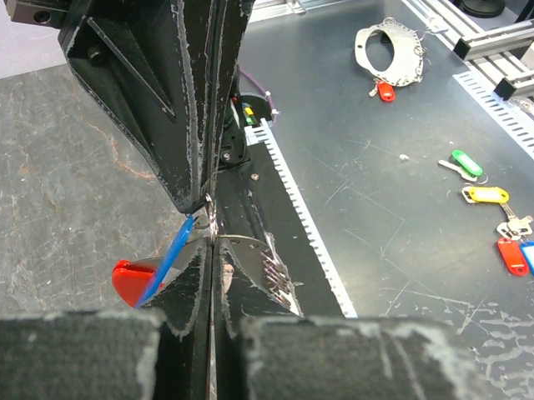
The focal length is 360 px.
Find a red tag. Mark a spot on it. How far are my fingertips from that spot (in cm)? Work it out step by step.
Where the fingertips would meet: pixel (212, 246), depth ≈ 14.9 cm
Red tag: pixel (507, 246), depth ≈ 44.0 cm
Ahead = object depth − fingertip depth = 44.0 − 14.9 = 29.1 cm
Right of the fingertips ≈ 36.0 cm
Down from the fingertips ≈ 3.7 cm
Total distance = √(ahead² + right² + down²) = √(29.1² + 36.0² + 3.7²) = 46.4 cm
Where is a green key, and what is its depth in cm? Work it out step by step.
Pixel: (465, 162)
Edge pixels: (454, 150), (479, 175)
Span in pixels = √((479 − 454)² + (175 − 150)²) = 35 px
True span ≈ 4.9 cm
Depth = focal length × true span / span in pixels = 360 × 4.9 / 35 = 50.4 cm
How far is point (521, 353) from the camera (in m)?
0.379
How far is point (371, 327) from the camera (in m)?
0.032
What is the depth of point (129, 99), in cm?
14.6
